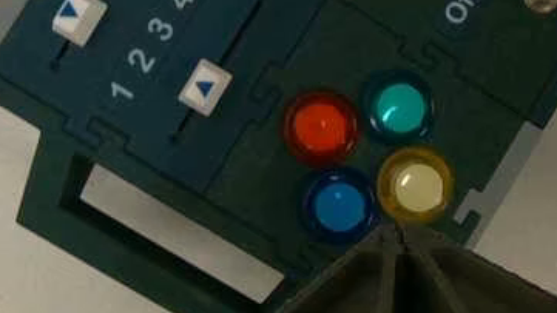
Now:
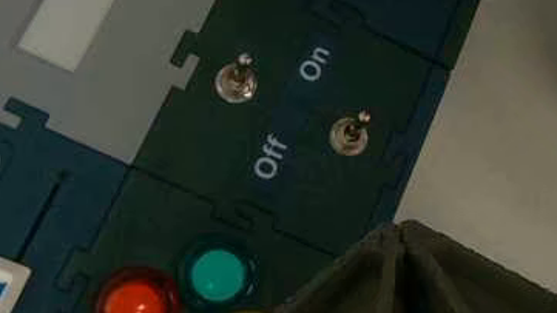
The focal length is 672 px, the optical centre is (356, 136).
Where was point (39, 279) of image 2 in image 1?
[237, 86]
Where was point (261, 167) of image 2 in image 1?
[451, 11]
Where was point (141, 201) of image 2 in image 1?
[335, 27]
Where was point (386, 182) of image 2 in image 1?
out of view
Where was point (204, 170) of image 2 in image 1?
[397, 6]
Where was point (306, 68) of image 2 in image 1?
out of view
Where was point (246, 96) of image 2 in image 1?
out of view
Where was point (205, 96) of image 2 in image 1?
out of view
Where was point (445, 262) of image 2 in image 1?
on the gripper
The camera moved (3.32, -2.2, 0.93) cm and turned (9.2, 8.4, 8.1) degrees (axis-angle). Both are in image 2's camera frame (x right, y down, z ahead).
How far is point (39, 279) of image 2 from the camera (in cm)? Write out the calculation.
Same point in image 1: (237, 86)
Lens distortion: small
Corrected for the turn = (237, 86) rotated by (-9.2, -8.4, -8.1) degrees = (133, 219)
Disparity in x = 133 − 39 = 94 px
Pixels from centre = 133 − 356 = -223 px
Depth = (focal length × move right − pixels from centre × move ahead) / disparity = (672 × 3.32 − (-223) × 0.93) / 94 = (2231.04 − (-207.39)) / 94 = 2438.43 / 94 = 25.9 cm
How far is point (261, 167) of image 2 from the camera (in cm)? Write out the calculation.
Same point in image 1: (451, 11)
Lens distortion: small
Corrected for the turn = (451, 11) rotated by (-9.2, -8.4, -8.1) degrees = (341, 116)
Disparity in x = 341 − 261 = 80 px
Pixels from centre = 341 − 356 = -15 px
Depth = (focal length × move right − pixels from centre × move ahead) / disparity = (672 × 3.32 − (-15) × 0.93) / 80 = (2231.04 − (-13.95)) / 80 = 2244.99 / 80 = 28.1 cm
